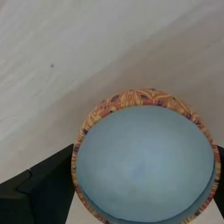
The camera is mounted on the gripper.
measured depth of the round patterned candle tin at column 145, row 162:
80 millimeters.
